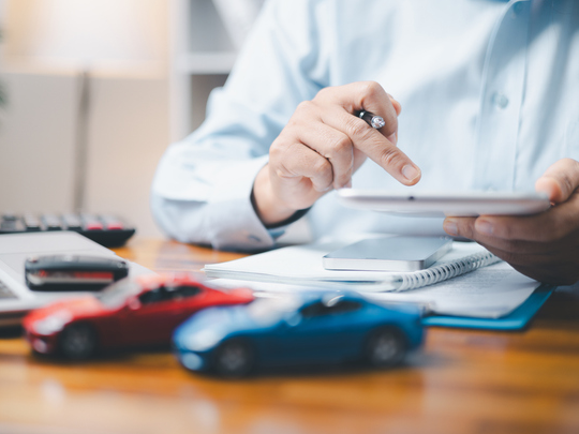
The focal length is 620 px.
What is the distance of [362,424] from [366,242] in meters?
0.40

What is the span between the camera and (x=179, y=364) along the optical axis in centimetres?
36

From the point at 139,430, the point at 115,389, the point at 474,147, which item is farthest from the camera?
the point at 474,147

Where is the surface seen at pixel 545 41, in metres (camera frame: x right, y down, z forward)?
(0.37, -0.25, 0.90)

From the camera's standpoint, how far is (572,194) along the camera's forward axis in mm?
569

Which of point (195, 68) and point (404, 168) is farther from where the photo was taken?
point (195, 68)

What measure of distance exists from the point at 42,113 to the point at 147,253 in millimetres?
1539

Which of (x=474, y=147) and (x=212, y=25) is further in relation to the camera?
(x=212, y=25)

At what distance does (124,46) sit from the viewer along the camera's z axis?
1.64 metres

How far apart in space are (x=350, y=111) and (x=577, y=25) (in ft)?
1.43

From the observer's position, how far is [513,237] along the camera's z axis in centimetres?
53

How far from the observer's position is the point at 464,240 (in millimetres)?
848

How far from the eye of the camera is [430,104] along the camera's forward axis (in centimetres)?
94

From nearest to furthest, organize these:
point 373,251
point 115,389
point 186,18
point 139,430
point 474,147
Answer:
point 139,430
point 115,389
point 373,251
point 474,147
point 186,18

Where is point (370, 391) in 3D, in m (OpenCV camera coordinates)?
(0.04, 0.09, 0.33)

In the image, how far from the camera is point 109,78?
2.06m

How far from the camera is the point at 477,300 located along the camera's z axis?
1.64 ft

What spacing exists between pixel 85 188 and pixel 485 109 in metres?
1.60

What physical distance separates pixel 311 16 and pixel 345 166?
0.47 metres

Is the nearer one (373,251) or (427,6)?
(373,251)

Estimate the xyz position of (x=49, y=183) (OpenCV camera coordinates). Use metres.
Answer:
(-0.86, -0.12, 2.18)

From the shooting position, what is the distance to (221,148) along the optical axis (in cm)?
102

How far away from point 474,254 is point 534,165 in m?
0.33
